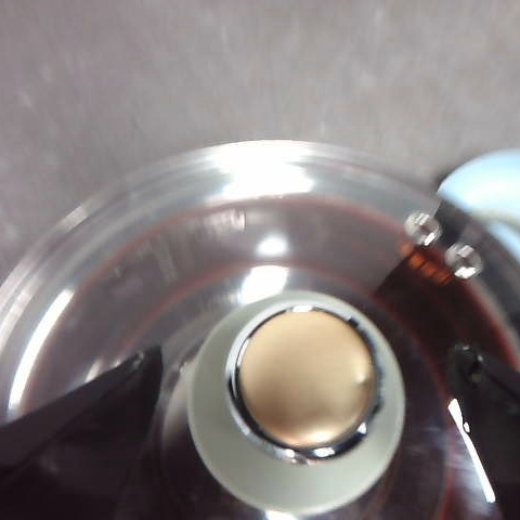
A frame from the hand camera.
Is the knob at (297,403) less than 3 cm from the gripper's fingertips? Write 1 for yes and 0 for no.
1

